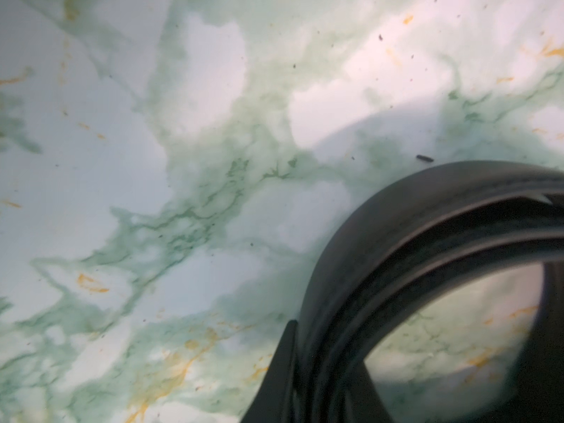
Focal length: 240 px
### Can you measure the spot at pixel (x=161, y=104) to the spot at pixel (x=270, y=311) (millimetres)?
Approximately 82 millimeters

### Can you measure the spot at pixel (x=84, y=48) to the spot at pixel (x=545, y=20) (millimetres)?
Approximately 151 millimeters

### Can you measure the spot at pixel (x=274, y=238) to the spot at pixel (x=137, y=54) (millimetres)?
Approximately 73 millimeters

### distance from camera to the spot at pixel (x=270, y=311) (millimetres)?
Approximately 100 millimeters

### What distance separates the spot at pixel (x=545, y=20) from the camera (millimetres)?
Approximately 64 millimeters

